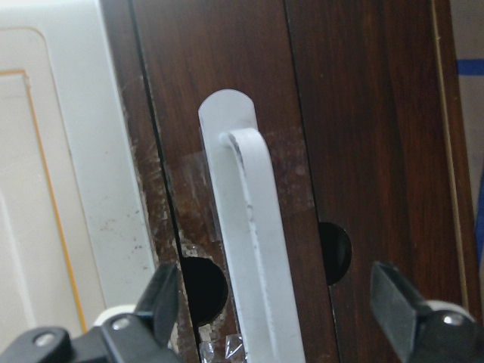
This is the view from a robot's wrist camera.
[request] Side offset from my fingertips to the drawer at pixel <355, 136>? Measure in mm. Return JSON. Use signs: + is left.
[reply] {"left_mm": -51}
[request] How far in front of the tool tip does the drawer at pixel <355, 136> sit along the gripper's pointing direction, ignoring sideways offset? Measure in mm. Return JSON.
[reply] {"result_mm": 64}
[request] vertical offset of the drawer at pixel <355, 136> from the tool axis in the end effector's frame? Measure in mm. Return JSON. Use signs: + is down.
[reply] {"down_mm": -53}
